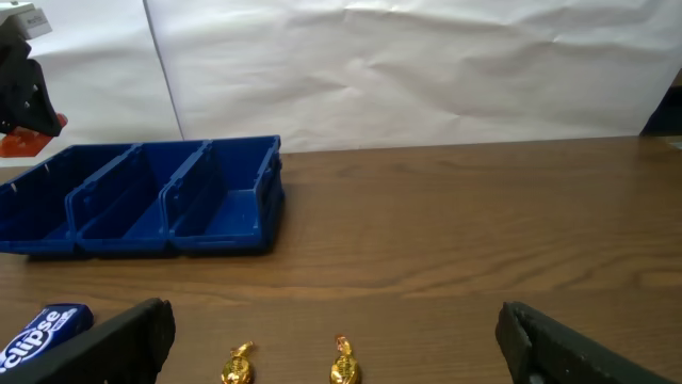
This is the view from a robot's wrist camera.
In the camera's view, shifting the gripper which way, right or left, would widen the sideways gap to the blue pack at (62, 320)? Right.
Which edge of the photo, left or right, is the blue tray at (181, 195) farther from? Right.
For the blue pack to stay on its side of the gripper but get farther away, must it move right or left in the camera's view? Left.
